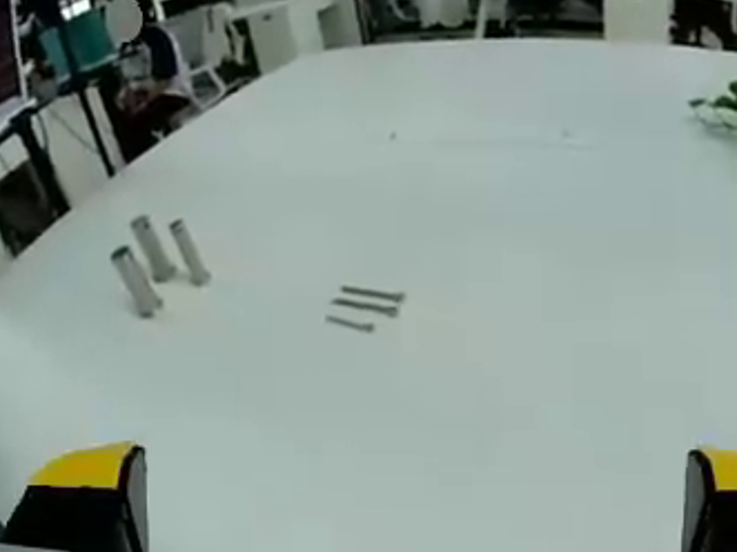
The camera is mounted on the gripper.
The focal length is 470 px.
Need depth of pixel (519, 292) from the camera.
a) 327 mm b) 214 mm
a) 327 mm
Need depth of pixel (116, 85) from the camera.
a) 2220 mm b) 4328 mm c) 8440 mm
a) 2220 mm
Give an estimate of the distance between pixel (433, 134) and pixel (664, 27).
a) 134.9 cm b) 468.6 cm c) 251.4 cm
c) 251.4 cm
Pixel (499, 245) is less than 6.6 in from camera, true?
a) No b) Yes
a) No
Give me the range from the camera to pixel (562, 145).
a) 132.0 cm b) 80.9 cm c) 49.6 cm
c) 49.6 cm
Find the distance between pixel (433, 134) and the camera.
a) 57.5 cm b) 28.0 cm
a) 57.5 cm
